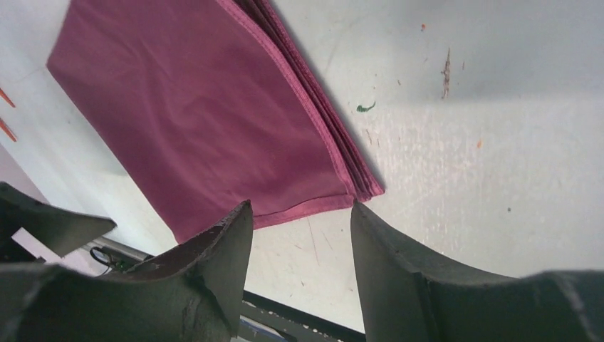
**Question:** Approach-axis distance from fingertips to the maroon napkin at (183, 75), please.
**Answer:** 11.9 centimetres

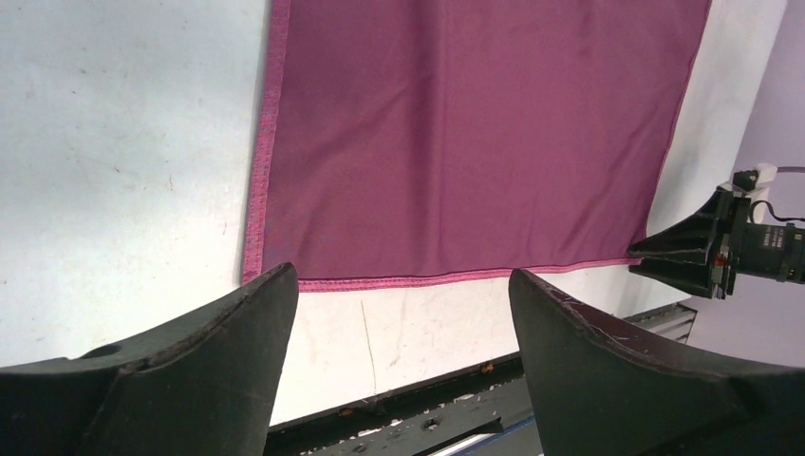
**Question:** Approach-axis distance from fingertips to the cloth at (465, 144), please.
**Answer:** 13.8 centimetres

